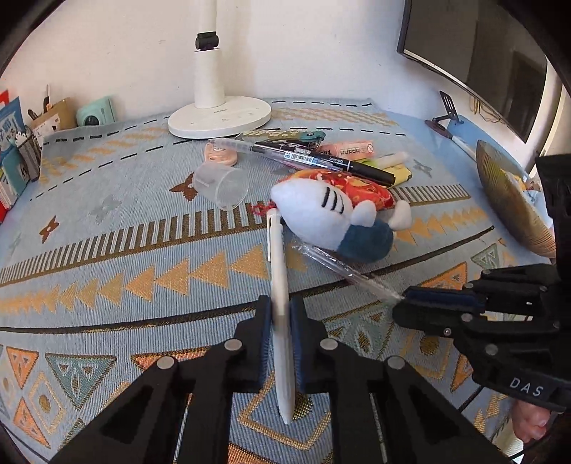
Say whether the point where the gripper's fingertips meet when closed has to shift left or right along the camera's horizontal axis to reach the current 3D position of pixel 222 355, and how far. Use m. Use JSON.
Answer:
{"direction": "left", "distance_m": 0.021}

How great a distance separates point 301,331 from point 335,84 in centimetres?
46.9

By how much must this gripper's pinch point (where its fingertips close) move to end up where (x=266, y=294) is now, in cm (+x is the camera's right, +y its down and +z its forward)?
(-0.8, -0.5, 0.4)

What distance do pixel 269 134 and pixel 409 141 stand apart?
26.5 centimetres

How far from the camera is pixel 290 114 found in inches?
12.22

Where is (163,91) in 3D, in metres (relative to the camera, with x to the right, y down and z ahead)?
(-0.212, -0.282, 0.285)

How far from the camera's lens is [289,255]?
0.153m

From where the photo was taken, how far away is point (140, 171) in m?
0.206

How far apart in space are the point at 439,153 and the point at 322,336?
424 mm

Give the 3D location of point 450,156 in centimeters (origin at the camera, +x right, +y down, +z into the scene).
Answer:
(34.1, -17.8, 31.3)

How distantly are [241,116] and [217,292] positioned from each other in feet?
0.792

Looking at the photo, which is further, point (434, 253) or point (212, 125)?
point (212, 125)

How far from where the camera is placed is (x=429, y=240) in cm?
17.2

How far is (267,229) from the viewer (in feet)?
0.518

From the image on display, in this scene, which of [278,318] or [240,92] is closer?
[278,318]

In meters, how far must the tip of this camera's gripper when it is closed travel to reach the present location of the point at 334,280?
0.041

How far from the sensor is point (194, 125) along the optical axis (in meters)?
0.241

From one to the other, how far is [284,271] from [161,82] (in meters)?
0.400

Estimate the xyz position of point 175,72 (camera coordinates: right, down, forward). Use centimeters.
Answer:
(-18.5, -30.6, 26.3)

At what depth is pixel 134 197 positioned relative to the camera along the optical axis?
0.181 meters

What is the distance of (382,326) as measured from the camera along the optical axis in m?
0.125

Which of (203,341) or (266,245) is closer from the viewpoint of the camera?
(203,341)

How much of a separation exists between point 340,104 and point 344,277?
0.404 metres

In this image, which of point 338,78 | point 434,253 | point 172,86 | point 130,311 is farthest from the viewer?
point 338,78

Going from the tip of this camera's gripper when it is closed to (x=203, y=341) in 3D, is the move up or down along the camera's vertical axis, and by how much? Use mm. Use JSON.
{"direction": "down", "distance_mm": 21}

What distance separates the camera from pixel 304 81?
34.2cm

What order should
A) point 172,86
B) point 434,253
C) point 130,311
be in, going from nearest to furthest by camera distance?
1. point 130,311
2. point 434,253
3. point 172,86
